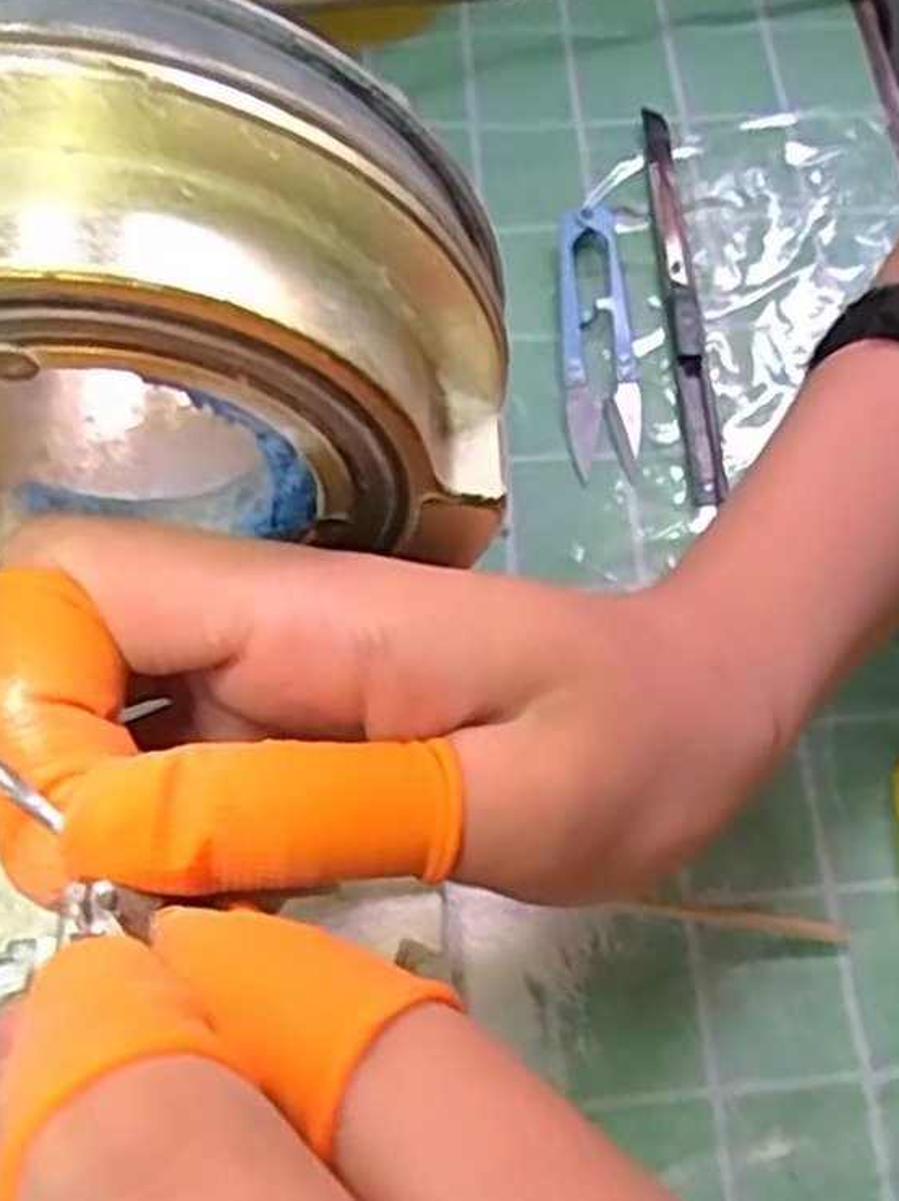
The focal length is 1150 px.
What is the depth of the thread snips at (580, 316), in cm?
37.7
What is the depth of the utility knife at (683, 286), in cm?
38.9
